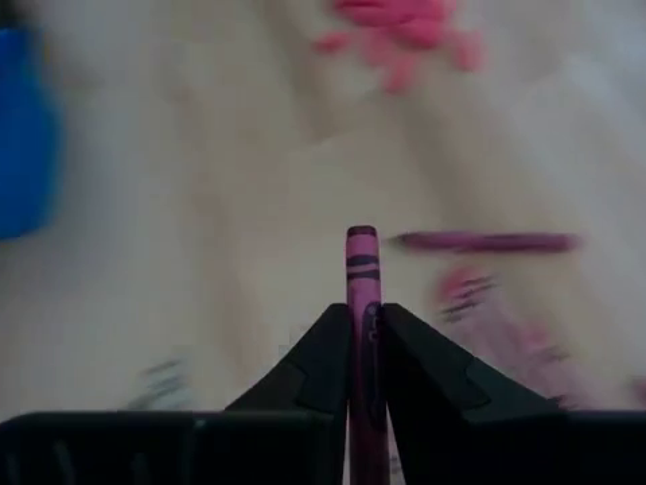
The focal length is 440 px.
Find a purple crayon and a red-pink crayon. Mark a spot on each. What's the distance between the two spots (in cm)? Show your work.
Purple crayon: at (368, 408), depth ~ 8.7 cm
Red-pink crayon: at (446, 240), depth ~ 22.8 cm
Offset across the image ~ 6.5 cm
Depth offset = 22.8 - 8.7 = 14.1 cm
Straight-line distance = sqrt(offset across the image**2 + depth offset**2) = sqrt(6.5**2 + 14.1**2) = 15.5 cm
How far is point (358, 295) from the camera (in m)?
0.10
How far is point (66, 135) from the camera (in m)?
0.28
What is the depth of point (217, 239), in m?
0.24
